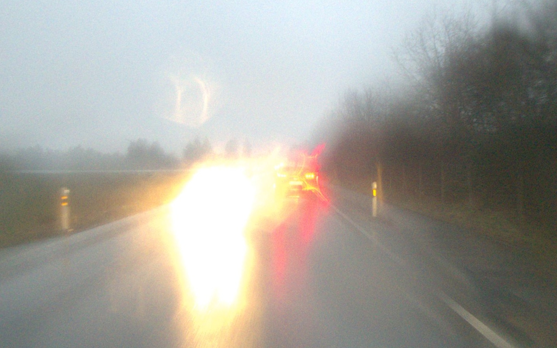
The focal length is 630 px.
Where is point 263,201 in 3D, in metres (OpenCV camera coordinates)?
(-0.58, 1.00, 24.50)

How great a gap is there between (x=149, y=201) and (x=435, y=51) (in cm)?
1900

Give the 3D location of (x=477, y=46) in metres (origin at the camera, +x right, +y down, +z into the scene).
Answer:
(6.12, -3.75, 19.23)

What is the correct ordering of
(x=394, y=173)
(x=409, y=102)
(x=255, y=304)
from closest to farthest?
(x=255, y=304), (x=394, y=173), (x=409, y=102)

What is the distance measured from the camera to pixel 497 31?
67.7 feet

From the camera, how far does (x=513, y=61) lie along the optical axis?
1902cm

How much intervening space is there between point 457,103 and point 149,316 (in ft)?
64.5

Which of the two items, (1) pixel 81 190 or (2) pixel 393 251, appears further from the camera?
(1) pixel 81 190

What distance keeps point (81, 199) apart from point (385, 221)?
8.65 meters

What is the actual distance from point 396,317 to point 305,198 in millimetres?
18084

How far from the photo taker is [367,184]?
792 inches

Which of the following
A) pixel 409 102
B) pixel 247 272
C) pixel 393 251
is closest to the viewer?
pixel 247 272

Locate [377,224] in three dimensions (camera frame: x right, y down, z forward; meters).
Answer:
(3.13, 1.51, 19.92)

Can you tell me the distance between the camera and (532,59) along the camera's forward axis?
20.7 m

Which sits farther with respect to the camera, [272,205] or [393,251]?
[272,205]

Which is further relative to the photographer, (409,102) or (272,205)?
(409,102)

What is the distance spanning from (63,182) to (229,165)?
20875 millimetres

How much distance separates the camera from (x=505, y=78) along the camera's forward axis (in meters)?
20.6

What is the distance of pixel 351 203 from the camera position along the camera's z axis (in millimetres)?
20384

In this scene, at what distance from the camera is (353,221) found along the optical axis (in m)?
17.9

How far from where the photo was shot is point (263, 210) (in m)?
24.5

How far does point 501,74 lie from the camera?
20.7 m

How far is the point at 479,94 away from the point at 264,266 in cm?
1688
